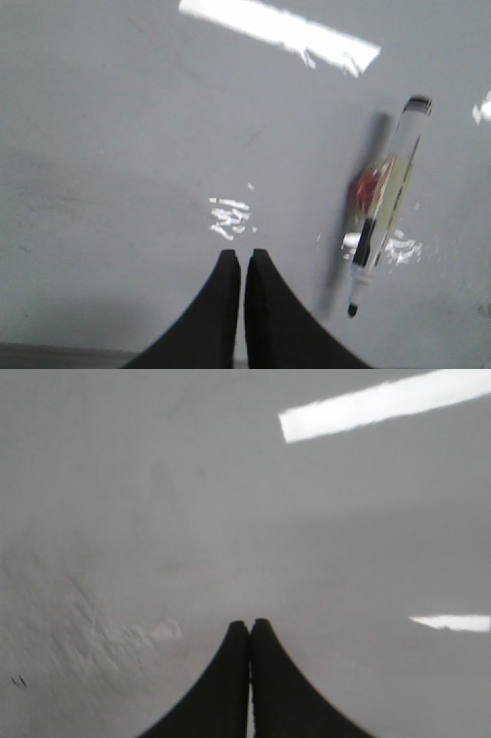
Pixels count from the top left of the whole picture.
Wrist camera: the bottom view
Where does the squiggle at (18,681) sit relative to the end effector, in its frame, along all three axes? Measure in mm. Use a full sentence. Getting the fingertips onto the squiggle at (18,681) requires moving 190 mm left, 147 mm down and 160 mm forward.
